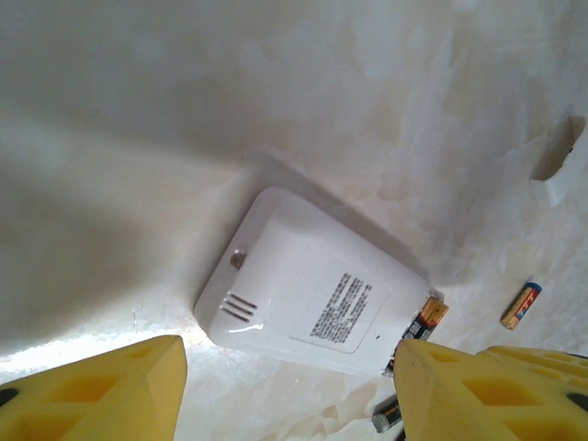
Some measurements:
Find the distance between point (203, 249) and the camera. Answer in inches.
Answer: 4.5 in
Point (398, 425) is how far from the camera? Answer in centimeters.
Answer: 23.0 cm
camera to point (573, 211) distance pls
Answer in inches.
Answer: 11.6 in
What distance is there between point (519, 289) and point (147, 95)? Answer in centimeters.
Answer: 29.9 cm
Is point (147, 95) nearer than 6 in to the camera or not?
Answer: Yep
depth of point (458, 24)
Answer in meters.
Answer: 0.148 m
